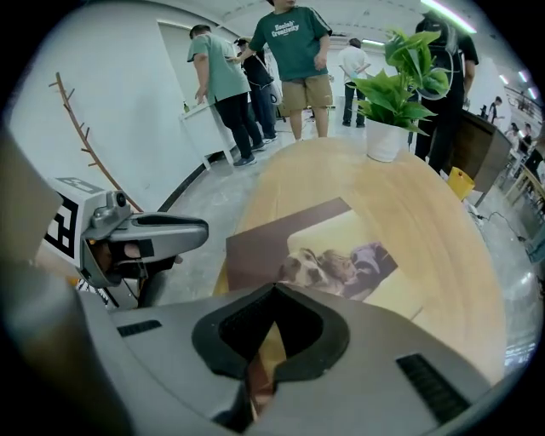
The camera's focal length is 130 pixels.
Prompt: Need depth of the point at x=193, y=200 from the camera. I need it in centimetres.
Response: 119.3 cm

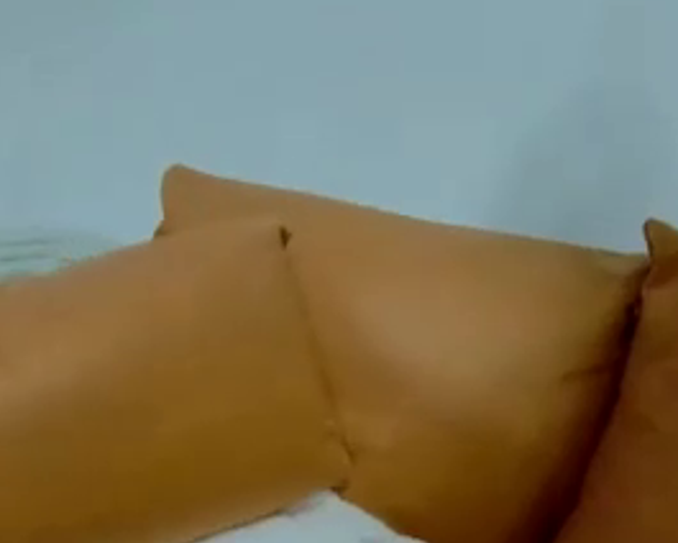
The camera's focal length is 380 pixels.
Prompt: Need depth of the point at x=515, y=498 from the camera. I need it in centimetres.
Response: 22.1 cm

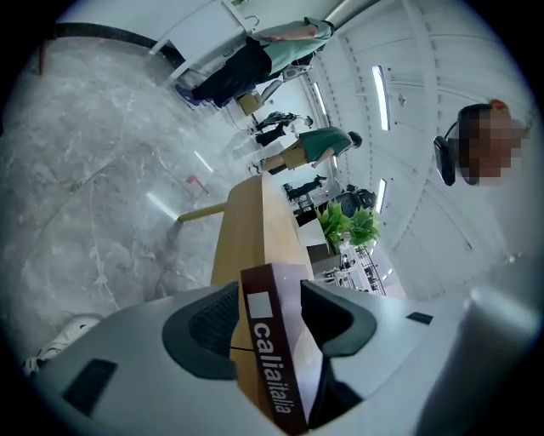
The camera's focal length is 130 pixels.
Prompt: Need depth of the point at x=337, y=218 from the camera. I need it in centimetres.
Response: 43.7 cm

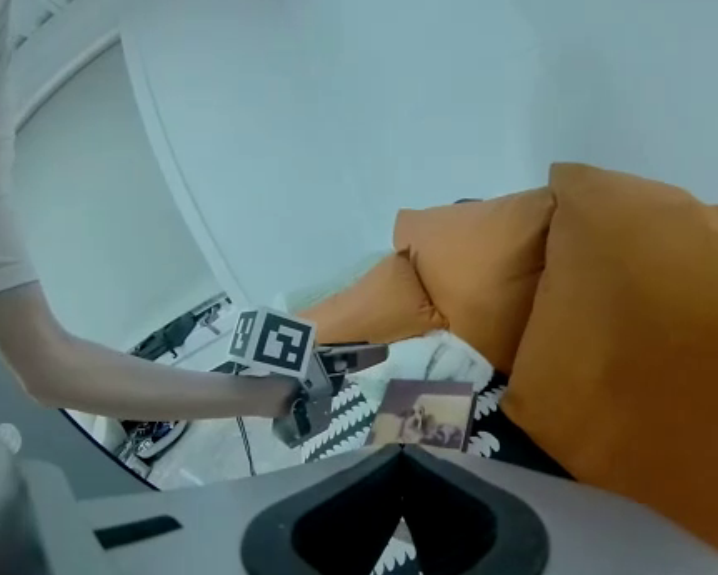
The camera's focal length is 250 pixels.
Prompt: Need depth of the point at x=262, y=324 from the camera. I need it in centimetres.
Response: 27.0 cm

